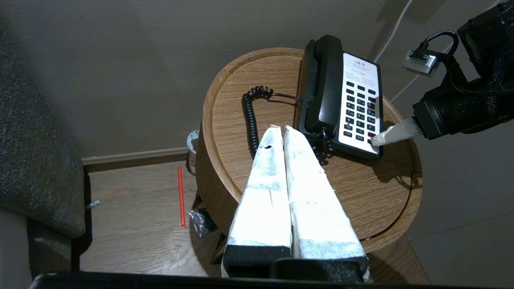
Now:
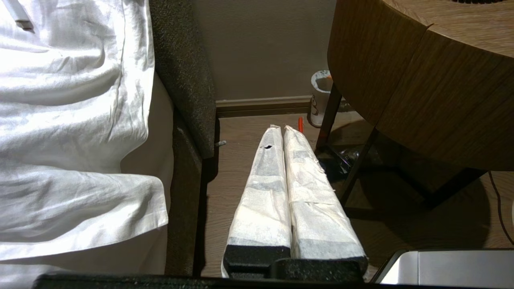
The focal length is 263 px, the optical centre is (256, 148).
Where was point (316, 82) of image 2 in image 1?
[191, 143]
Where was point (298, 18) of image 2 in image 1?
[168, 96]
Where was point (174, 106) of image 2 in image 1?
[27, 216]
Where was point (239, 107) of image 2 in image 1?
[112, 162]
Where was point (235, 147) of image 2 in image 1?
[111, 208]
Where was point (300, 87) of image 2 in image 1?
[178, 140]
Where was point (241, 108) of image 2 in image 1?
[115, 163]
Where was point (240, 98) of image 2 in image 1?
[112, 155]
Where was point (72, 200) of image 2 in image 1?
out of view
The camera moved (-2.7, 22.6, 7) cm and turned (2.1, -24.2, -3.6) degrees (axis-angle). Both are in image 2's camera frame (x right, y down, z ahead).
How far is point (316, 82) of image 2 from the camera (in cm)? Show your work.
Match in image 1: (191, 143)
Lens distortion: small
Without the rotation = (191, 143) rotated by (-2.1, 24.2, 3.6) degrees = (304, 152)
Shift in y = 152 − 82 = 70 px
Pixels from centre = 152 − 148 = 4 px
Depth = (focal length × move down − pixels from centre × move ahead) ÷ shift = (263 × 22.6 − 4 × 7) ÷ 70 = (5943.8 − 28) ÷ 70 = 5915.8 ÷ 70 = 84.5 cm
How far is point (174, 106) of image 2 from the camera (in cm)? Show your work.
Match in image 1: (27, 216)
Lens distortion: small
Without the rotation = (27, 216) rotated by (-2.1, 24.2, 3.6) degrees = (172, 202)
Shift in y = 202 − 106 = 96 px
Pixels from centre = 202 − 148 = 54 px
Depth = (focal length × move down − pixels from centre × move ahead) ÷ shift = (263 × 22.6 − 54 × 7) ÷ 96 = (5943.8 − 378) ÷ 96 = 5565.8 ÷ 96 = 58.0 cm
